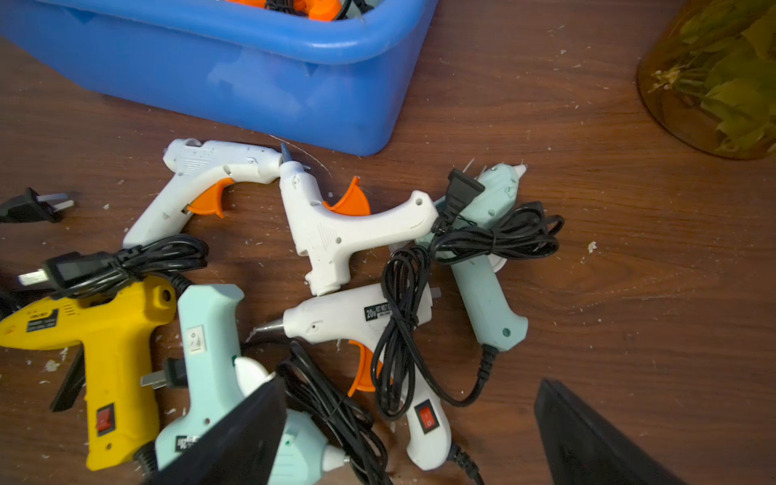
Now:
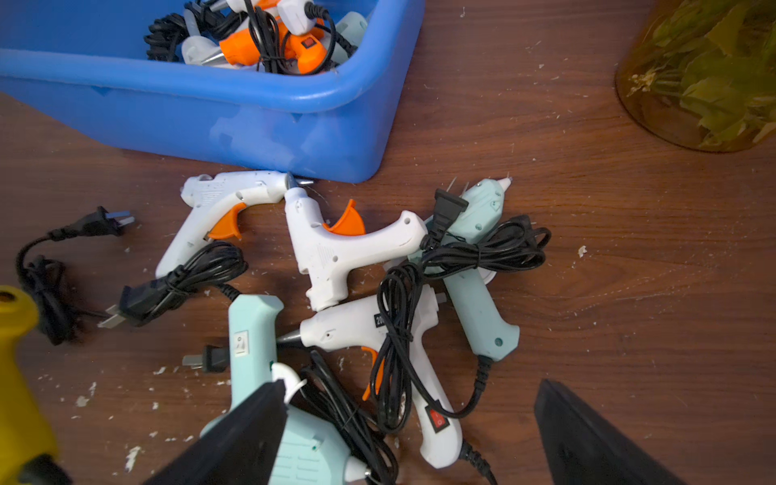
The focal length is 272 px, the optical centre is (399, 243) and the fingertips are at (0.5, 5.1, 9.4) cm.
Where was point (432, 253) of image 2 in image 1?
[445, 236]
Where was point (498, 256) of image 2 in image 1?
[512, 242]
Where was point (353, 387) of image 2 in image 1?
[341, 378]
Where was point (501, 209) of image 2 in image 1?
[515, 196]
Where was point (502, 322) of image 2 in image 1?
[511, 313]
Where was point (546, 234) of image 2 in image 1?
[558, 222]
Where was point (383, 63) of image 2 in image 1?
[414, 17]
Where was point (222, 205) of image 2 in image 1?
[206, 177]
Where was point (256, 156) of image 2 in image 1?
[256, 115]
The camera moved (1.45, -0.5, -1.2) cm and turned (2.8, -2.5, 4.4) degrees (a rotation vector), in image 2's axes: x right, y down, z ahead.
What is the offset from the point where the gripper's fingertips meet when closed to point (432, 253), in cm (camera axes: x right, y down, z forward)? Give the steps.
In image 1: (445, 236)
Lens distortion: small
With the camera's turn undone = (445, 236) rotated by (-2.8, 2.5, -4.4) degrees = (457, 245)
Disparity in x = 457 - 432 = 25 px
Pixels from centre = 457 - 399 = 58 px
Depth = (focal length * move right - pixels from centre * move ahead) / disparity = (272 * 1.45 - 58 * (-1.2)) / 25 = (394.4 - (-69.6)) / 25 = 464 / 25 = 18.6 cm
Right of the camera = (x - centre x) * depth / focal length = (432 - 399) * 18.6 / 272 = 2.3 cm
Down from the camera = (y - centre y) * depth / focal length = (253 - 243) * 18.6 / 272 = 0.7 cm
From the fingertips = (right, down, depth) - fingertips = (2.3, 0.7, 18.6) - (0.5, 5.1, 9.4) = (1.8, -4.4, 9.2) cm
Is that point where the fingertips would close? no
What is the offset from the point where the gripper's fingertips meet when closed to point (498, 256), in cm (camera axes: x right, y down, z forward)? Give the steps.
In image 1: (512, 242)
Lens distortion: small
With the camera's turn undone = (512, 242) rotated by (-2.8, 2.5, -4.4) degrees = (526, 246)
Disparity in x = 526 - 498 = 28 px
Pixels from centre = 526 - 399 = 127 px
Depth = (focal length * move right - pixels from centre * move ahead) / disparity = (272 * 1.45 - 127 * (-1.2)) / 28 = (394.4 - (-152.4)) / 28 = 546.8 / 28 = 19.5 cm
Right of the camera = (x - centre x) * depth / focal length = (498 - 399) * 19.5 / 272 = 7.1 cm
Down from the camera = (y - centre y) * depth / focal length = (256 - 243) * 19.5 / 272 = 0.9 cm
From the fingertips = (right, down, depth) - fingertips = (7.1, 0.9, 19.5) - (0.5, 5.1, 9.4) = (6.6, -4.2, 10.1) cm
Is that point where the fingertips would close? no
